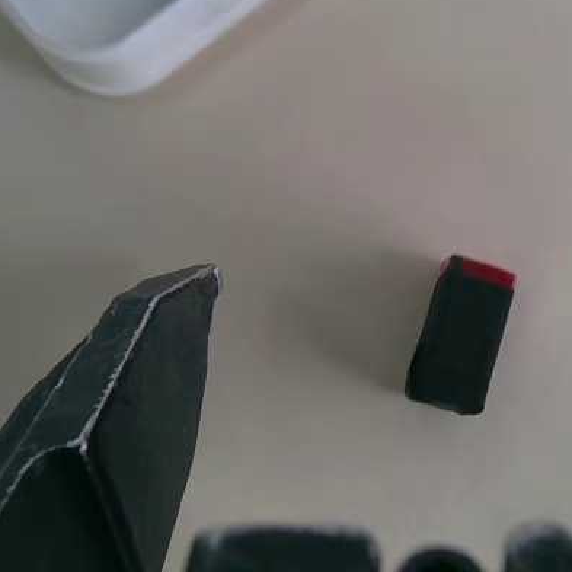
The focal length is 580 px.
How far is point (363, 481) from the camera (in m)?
0.116
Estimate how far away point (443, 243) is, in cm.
13.2
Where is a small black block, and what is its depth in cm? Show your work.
Location: (462, 331)
Edge pixels: (441, 407), (479, 262)
Apparent span = √((479 - 441)² + (407 - 262)²) = 150 px
Physical span ≈ 3.0 cm
Distance from the camera = focal length · physical span / apparent span = 580 · 3.0 / 150 = 11.6 cm
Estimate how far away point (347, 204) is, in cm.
13.3
